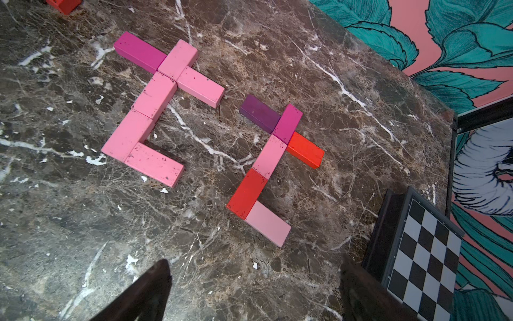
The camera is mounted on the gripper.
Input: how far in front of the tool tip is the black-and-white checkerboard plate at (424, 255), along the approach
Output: 12.8 cm.
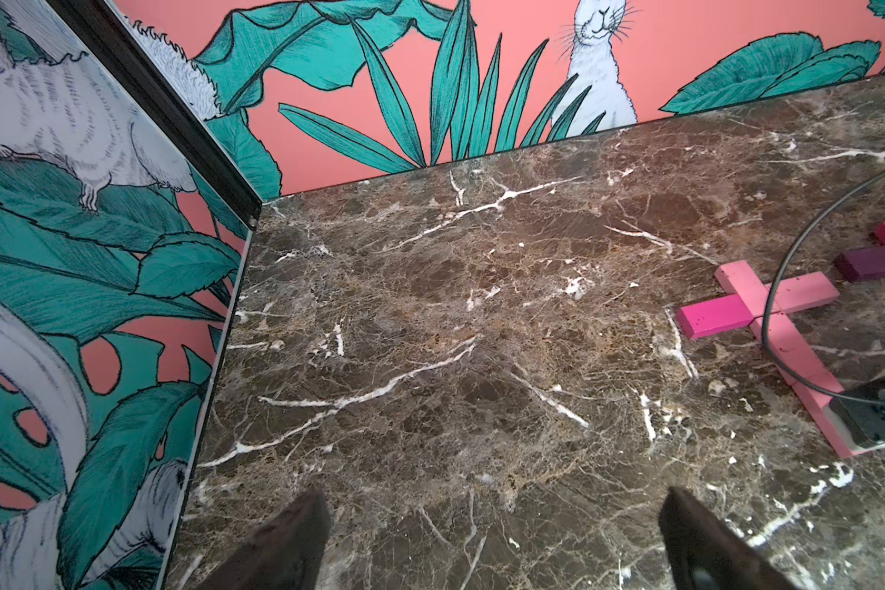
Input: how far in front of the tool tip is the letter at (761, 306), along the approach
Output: 24.4 cm.
